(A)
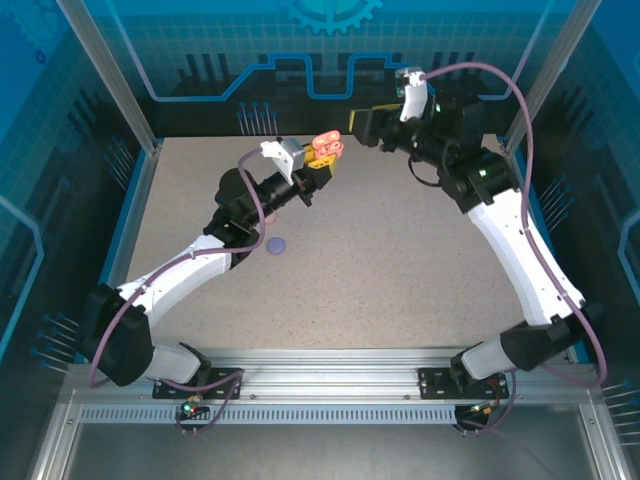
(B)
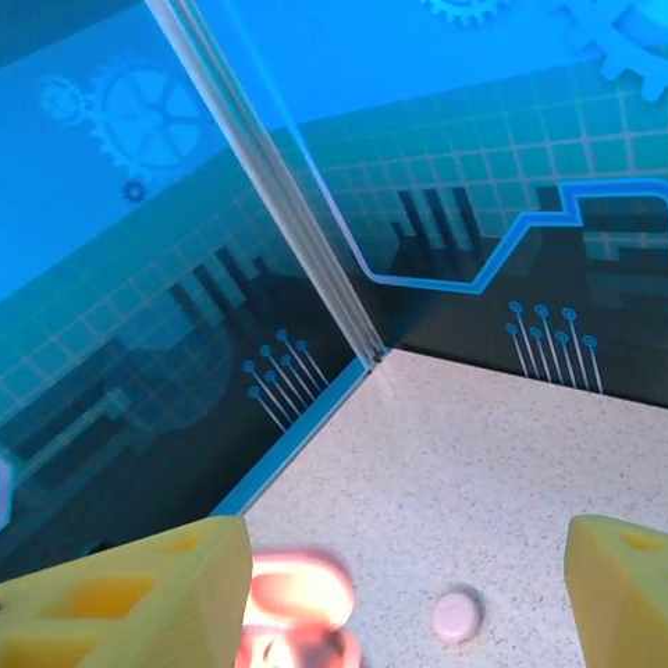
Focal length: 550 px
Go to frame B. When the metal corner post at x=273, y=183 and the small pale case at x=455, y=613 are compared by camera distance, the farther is the metal corner post.
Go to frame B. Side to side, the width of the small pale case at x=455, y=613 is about 6 cm.
